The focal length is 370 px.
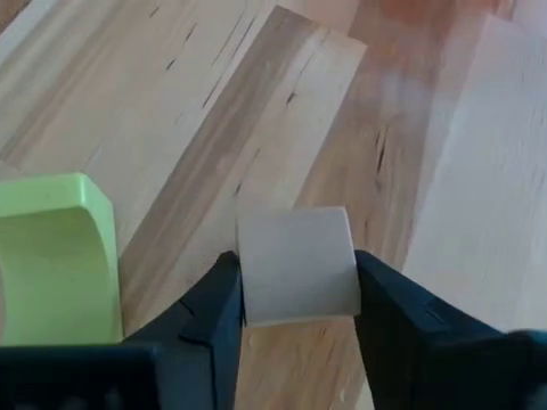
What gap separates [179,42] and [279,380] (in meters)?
0.133

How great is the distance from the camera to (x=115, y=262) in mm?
116

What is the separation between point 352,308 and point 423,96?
104mm

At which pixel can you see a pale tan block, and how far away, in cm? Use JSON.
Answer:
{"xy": [298, 256], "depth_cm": 9.8}

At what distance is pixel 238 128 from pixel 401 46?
83 mm

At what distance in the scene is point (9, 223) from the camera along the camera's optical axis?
0.093 m

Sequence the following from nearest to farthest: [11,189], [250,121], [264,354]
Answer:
[11,189], [264,354], [250,121]

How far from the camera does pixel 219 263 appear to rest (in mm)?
98

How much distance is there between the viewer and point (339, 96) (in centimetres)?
15.1

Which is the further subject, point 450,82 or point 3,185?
point 450,82

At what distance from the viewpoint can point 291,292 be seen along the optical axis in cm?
9.4

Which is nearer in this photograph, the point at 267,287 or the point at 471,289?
the point at 267,287

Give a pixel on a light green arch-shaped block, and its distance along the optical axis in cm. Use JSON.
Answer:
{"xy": [49, 256], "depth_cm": 9.9}

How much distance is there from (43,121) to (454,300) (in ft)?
0.525

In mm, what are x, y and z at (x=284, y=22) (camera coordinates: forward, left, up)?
(159, -5, 79)

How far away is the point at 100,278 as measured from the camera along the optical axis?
106 mm

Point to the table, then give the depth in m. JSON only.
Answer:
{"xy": [424, 171], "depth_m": 0.145}

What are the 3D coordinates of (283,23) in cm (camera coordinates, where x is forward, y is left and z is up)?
(15.9, -0.4, 7.9)

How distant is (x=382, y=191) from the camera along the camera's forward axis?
140 millimetres

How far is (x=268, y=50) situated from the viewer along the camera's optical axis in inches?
6.04
